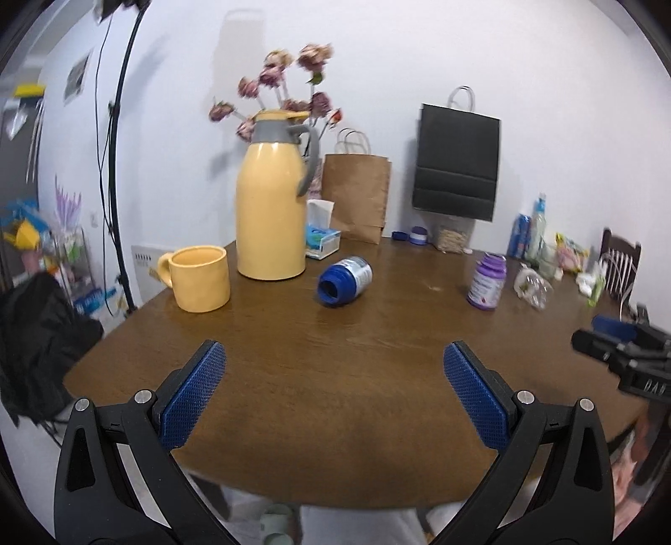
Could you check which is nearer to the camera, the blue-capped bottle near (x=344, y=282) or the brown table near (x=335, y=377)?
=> The brown table
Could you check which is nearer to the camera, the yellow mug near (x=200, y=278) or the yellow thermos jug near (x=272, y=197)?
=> The yellow mug
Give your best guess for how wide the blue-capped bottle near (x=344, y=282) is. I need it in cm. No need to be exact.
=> Approximately 6 centimetres
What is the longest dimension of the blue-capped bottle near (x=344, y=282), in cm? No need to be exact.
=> Approximately 10 centimetres
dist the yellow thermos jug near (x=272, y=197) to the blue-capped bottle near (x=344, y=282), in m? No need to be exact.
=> Approximately 0.18 metres
